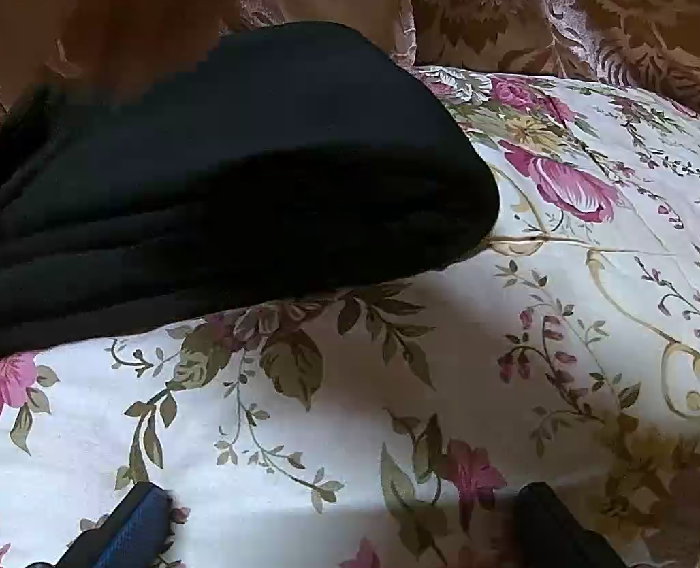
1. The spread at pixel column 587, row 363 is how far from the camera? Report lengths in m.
0.119 m
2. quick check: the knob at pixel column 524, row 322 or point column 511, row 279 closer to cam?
not in frame
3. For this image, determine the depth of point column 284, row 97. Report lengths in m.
0.139 m
